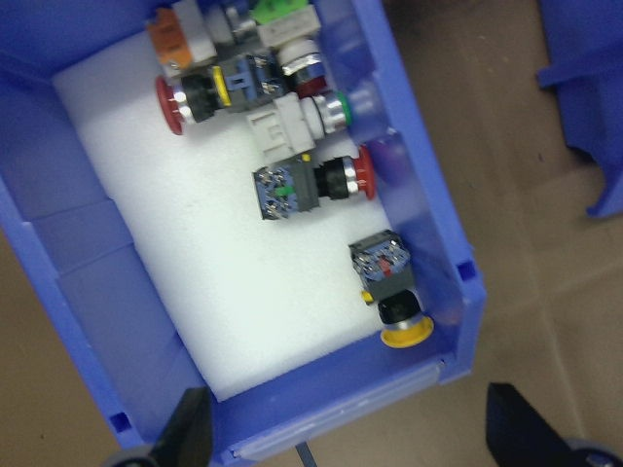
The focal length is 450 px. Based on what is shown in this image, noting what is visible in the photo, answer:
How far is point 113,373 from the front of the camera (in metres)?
0.248

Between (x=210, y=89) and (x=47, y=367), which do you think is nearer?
(x=210, y=89)

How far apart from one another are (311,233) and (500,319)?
0.600 feet

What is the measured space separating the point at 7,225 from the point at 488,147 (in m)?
0.331

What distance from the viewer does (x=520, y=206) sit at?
14.61 inches

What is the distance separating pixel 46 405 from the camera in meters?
0.369

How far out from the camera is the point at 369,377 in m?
0.307

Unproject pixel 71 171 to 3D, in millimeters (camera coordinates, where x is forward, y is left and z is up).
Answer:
(293, 159, 40)

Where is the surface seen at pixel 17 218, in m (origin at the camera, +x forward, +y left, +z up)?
(0.225, 0.149, 0.007)

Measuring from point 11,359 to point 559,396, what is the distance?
46.5cm

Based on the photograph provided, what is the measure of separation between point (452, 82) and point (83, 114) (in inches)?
10.90

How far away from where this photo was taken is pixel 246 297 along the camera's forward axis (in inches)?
13.95

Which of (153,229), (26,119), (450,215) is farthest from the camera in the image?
(153,229)

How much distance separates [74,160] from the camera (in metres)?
0.303

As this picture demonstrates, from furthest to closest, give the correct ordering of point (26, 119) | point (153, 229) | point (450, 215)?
1. point (153, 229)
2. point (26, 119)
3. point (450, 215)

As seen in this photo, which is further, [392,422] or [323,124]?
[392,422]

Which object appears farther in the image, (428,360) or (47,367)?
(47,367)

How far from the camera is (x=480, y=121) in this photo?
1.178ft

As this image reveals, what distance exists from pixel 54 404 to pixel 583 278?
45.6 centimetres

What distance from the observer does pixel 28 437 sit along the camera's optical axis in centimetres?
37.2

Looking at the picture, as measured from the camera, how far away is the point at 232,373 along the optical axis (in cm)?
36.0

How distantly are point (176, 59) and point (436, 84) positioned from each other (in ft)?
0.644

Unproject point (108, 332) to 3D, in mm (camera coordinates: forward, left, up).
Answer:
(259, 119, -57)
